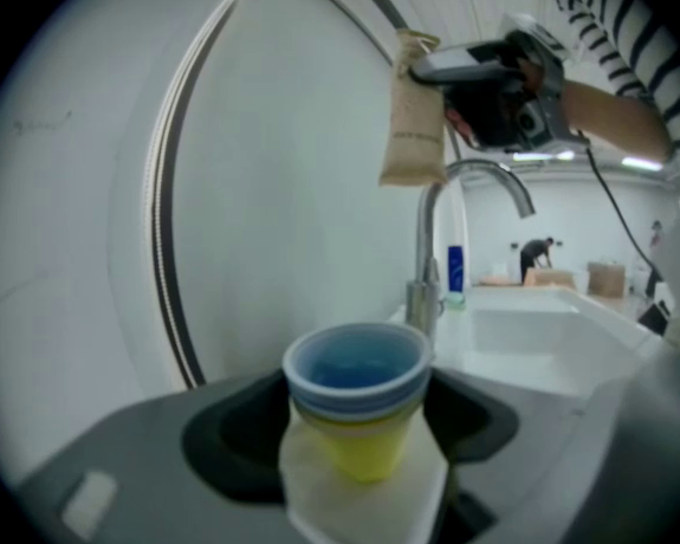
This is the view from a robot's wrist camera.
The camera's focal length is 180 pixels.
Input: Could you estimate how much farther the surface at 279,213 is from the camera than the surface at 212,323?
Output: 89 millimetres
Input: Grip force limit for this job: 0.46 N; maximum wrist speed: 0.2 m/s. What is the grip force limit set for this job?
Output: The grip force limit is 0.46 N.
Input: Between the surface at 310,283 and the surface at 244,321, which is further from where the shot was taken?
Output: the surface at 310,283
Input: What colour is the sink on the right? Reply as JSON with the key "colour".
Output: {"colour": "white"}
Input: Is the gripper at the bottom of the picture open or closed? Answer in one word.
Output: Open
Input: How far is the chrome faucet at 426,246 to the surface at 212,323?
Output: 293 millimetres
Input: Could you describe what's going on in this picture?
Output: A gripper with dark jaws is at a stack of small plastic cups beside a white sink with a curved metal faucet. At the top, another gripper-like device near someone's arm holds up a tan packet. Further back, a person is leaning over a surface with cardboard boxes nearby.
